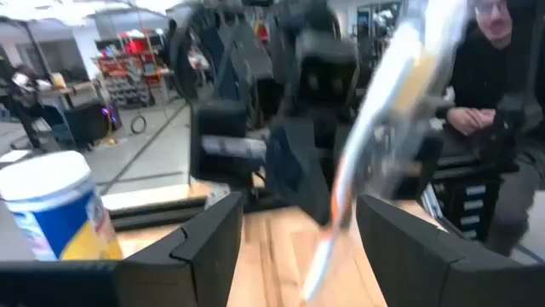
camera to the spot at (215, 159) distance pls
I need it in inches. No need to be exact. Estimated at 8 in.
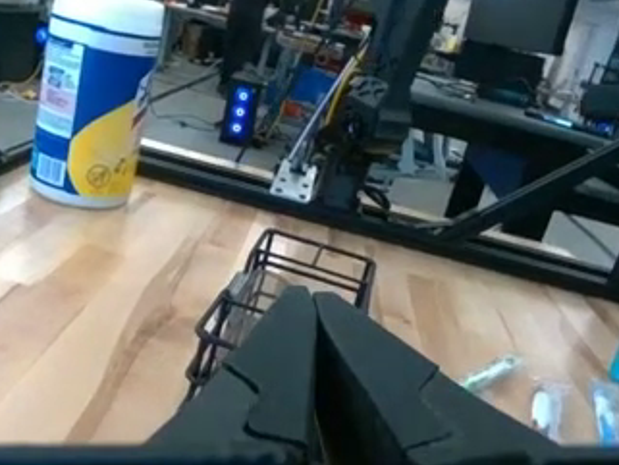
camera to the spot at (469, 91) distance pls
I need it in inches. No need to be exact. Estimated at 54 in.
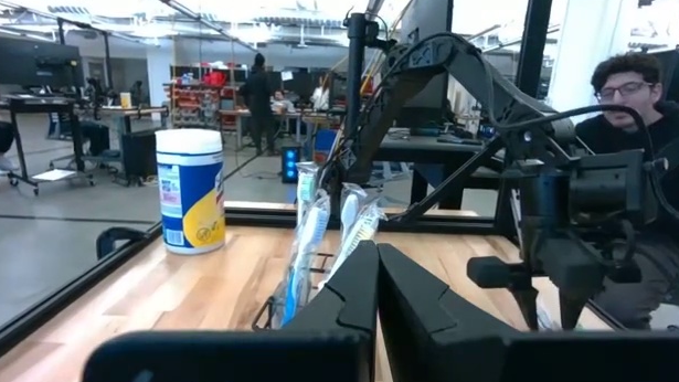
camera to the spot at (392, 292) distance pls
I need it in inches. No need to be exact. Estimated at 3 in.
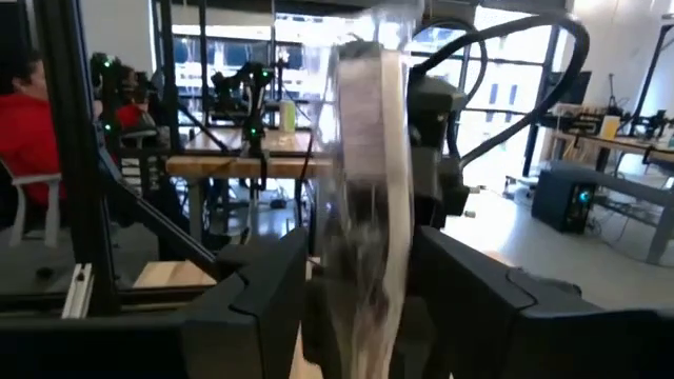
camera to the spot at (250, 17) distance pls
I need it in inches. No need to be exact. Estimated at 142 in.
